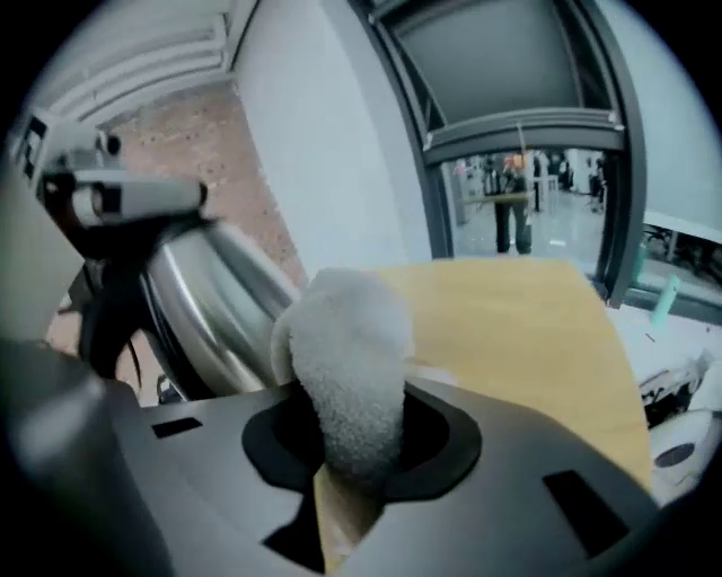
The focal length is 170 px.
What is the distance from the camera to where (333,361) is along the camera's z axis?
0.07 metres

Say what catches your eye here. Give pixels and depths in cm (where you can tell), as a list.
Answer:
- fluffy white cloth [343, 348]: 7.0 cm
- steel kettle [209, 300]

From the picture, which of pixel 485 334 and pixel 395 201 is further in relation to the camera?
pixel 395 201

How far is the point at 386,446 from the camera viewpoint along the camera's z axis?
2.57 inches

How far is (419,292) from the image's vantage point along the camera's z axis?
294 mm

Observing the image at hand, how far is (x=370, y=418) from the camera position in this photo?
0.213ft

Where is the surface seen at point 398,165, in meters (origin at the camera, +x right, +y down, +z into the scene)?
(0.144, -0.488, 0.583)

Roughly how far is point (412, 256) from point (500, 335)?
1.922ft

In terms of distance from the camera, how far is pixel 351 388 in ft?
0.22

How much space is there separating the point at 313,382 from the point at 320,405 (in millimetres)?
12

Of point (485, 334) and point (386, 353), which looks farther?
point (485, 334)

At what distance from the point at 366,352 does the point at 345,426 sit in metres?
0.04

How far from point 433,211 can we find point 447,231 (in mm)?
171

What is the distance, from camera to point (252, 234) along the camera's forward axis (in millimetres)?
1066

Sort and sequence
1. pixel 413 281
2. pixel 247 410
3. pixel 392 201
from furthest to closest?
pixel 392 201 → pixel 413 281 → pixel 247 410

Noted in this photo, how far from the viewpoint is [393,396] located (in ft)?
0.23

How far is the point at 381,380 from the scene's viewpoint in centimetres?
6.8

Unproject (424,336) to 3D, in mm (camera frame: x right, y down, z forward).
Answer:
(78, 60, 203)
